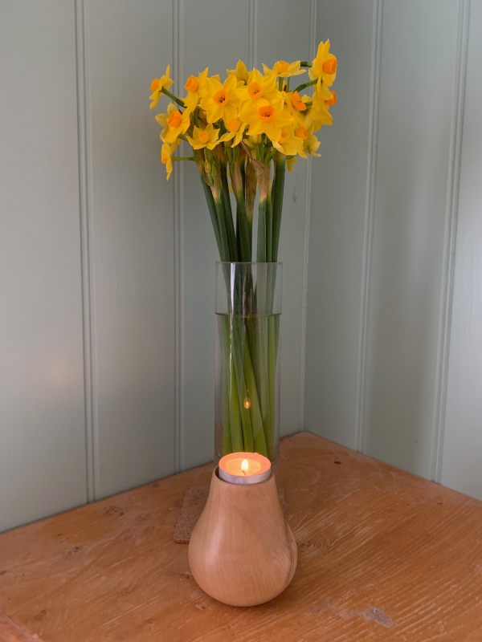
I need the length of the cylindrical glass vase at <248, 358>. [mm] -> 169
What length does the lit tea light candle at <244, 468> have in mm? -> 41
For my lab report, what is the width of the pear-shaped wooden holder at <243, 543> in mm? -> 80
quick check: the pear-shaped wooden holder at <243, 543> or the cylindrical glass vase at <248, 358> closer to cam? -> pear-shaped wooden holder
